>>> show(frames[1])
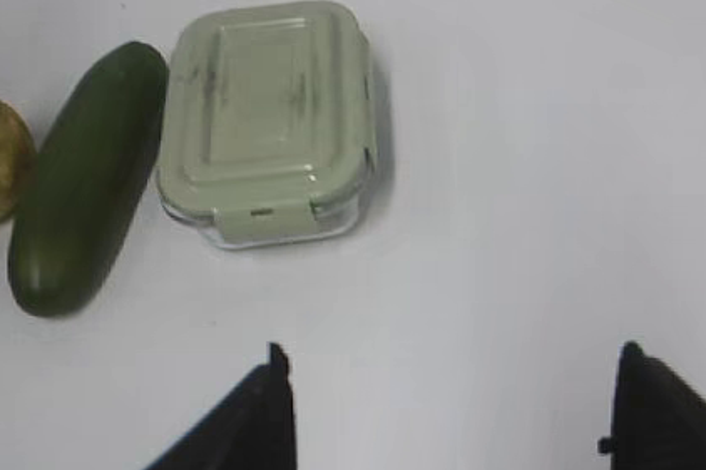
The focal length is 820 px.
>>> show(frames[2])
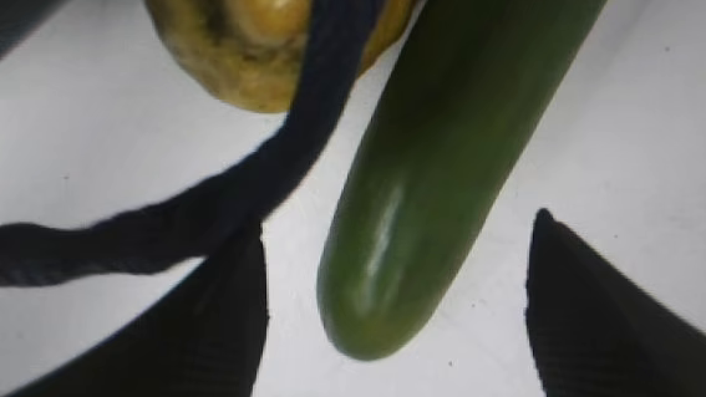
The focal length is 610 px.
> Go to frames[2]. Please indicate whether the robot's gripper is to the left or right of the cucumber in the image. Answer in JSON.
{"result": "left"}
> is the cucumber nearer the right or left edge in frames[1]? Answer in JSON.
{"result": "left"}
